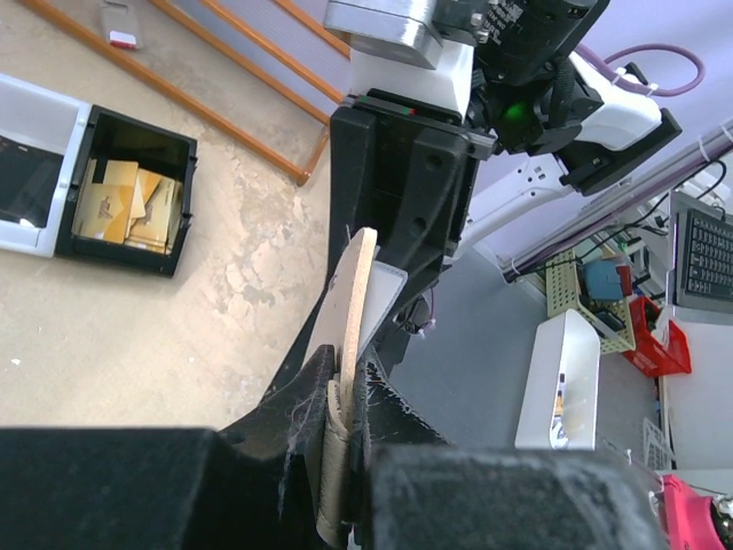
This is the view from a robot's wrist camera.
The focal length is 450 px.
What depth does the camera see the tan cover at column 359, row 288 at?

about 14.2 cm

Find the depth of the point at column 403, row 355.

about 71.5 cm

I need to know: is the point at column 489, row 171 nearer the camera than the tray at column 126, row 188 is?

no

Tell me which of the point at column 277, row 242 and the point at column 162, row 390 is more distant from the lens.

the point at column 277, row 242

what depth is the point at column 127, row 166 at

about 56.8 cm

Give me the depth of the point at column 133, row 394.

about 47.6 cm

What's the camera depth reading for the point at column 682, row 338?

about 302.3 cm

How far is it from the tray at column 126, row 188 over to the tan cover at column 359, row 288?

about 52.2 cm

